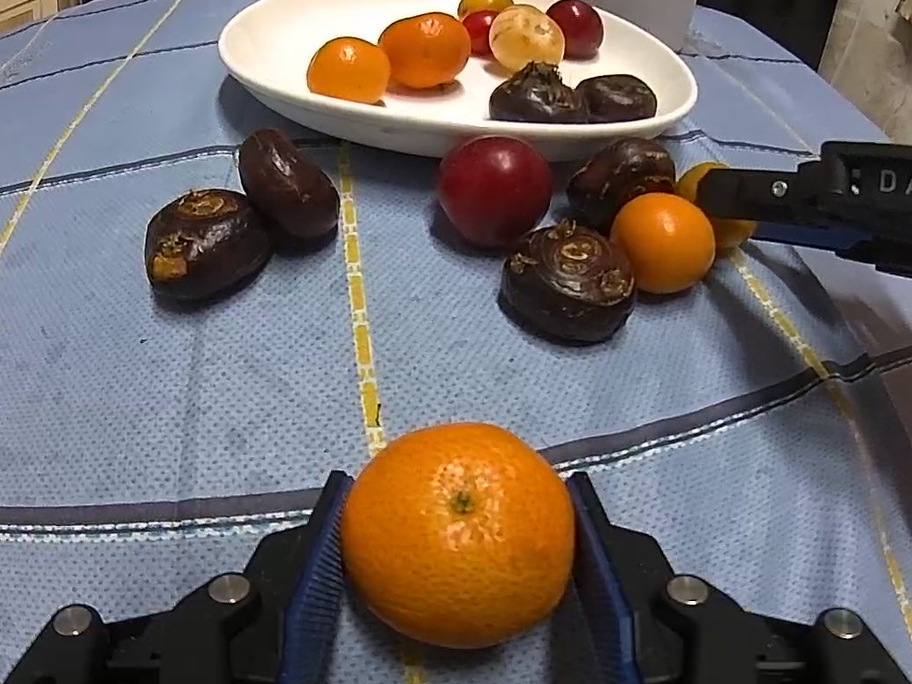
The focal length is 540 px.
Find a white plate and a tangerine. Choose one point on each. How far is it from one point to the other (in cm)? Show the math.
White plate: pixel (271, 41), depth ≈ 26.0 cm
Tangerine: pixel (457, 522), depth ≈ 9.1 cm
Gap in the image plane ≈ 23.3 cm
Depth gap = 26.0 − 9.1 = 16.9 cm
Total distance = √(gap in the image plane² + depth gap²) = √(23.3² + 16.9²) = 28.8 cm
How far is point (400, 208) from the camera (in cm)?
19.9
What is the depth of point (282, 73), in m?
0.25
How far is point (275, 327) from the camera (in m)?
0.16
